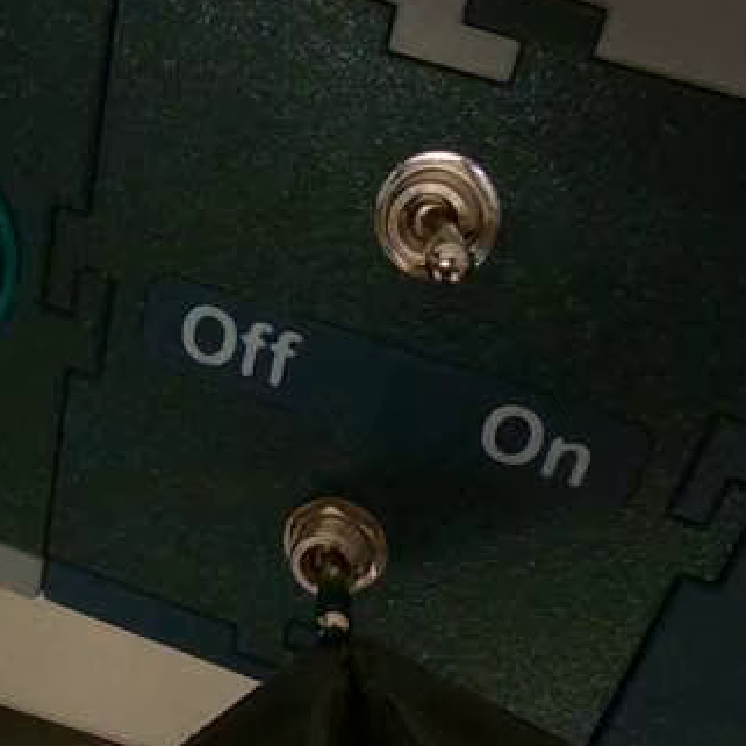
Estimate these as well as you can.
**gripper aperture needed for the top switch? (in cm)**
About 1.6 cm

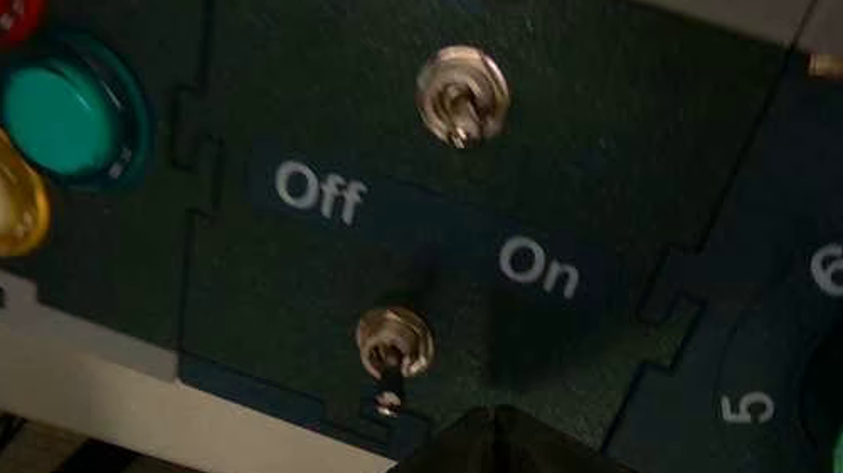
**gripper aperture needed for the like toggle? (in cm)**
About 1.6 cm

